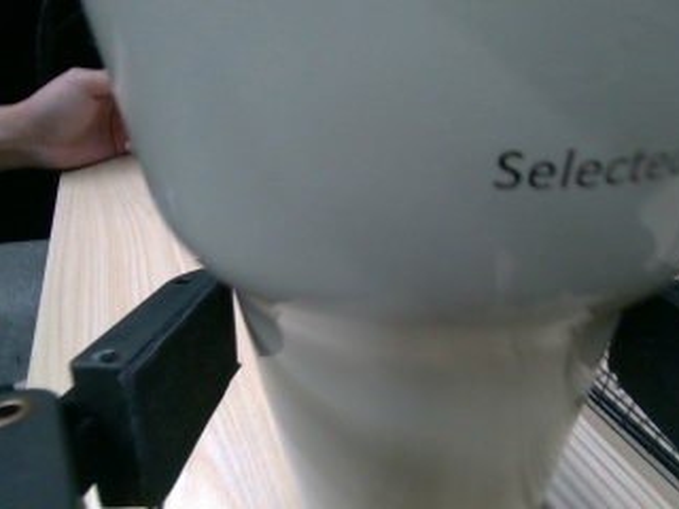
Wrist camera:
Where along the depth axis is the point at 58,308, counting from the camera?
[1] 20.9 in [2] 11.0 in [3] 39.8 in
[2]
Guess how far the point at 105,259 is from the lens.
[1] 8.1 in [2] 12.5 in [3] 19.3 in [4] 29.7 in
[2]
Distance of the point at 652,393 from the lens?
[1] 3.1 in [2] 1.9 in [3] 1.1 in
[1]
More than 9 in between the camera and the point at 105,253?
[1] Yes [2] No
[1]
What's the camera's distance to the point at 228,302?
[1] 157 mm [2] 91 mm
[2]
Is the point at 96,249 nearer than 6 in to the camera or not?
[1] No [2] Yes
[1]
